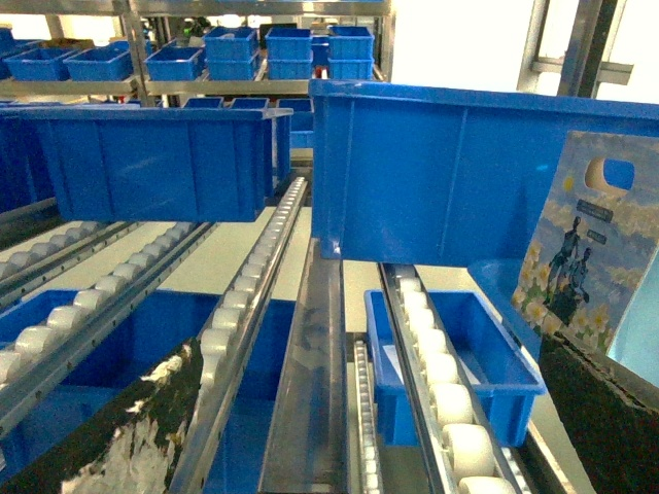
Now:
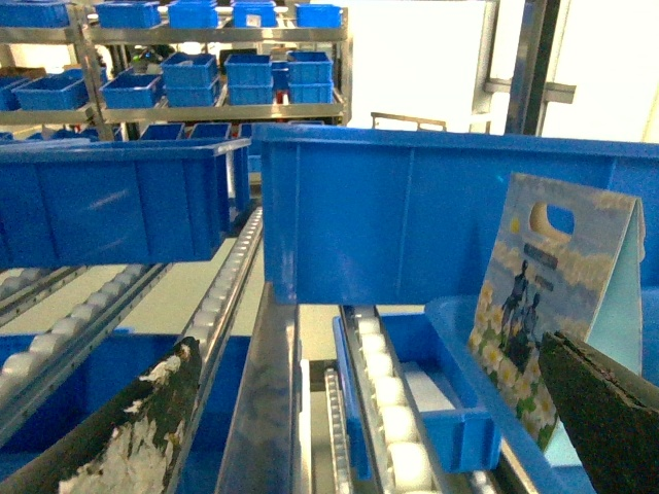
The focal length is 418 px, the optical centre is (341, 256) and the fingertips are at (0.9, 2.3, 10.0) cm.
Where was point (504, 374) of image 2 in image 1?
[547, 327]
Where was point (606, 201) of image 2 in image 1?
out of view
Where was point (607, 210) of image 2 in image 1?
out of view
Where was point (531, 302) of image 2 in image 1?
[582, 256]
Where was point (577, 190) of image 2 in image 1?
[639, 142]
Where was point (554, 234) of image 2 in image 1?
[611, 188]
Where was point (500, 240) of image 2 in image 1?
[552, 198]
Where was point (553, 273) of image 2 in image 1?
[607, 226]
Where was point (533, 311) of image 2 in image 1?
[583, 265]
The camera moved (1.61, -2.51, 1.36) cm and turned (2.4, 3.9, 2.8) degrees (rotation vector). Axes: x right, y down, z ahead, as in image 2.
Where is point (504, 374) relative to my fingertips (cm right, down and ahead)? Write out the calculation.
In image 1: (547, 327)
Lens distortion: small
Corrected for the turn = (547, 327) rotated by (-2.4, -3.9, -2.8) degrees = (518, 333)
Disparity in y = 333 - 374 = -41 px
Pixels from centre = 333 - 256 = 77 px
Depth = (focal length * move down - pixels from centre * move ahead) / disparity = (418 * (-2.51) - 77 * 1.36) / (-41) = (-1049.18 - 104.72) / (-41) = -1153.9 / (-41) = 28.1 cm
Right of the camera = (x - centre x) * depth / focal length = (504 - 341) * 28.1 / 418 = 11.0 cm
Down from the camera = (y - centre y) * depth / focal length = (374 - 256) * 28.1 / 418 = 7.9 cm
Offset = (right, down, depth) - fingertips = (11.0, 7.9, 28.1) - (0.9, 2.3, 10.0) = (10.1, 5.6, 18.1) cm
Would the fingertips close on that exact spot? no
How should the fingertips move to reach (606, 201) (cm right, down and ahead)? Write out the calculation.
In image 1: out of view, so can't triangulate
Estimated depth: about 21.0 cm
Right of the camera = (x - centre x) * depth / focal length = (606 - 341) * 21.0 / 418 = 13.3 cm
Down from the camera = (y - centre y) * depth / focal length = (201 - 256) * 21.0 / 418 = -2.8 cm
Offset = (right, down, depth) - fingertips = (13.3, -2.8, 21.0) - (0.9, 2.3, 10.0) = (12.4, -5.1, 11.0) cm
Would the fingertips close on that exact spot? no
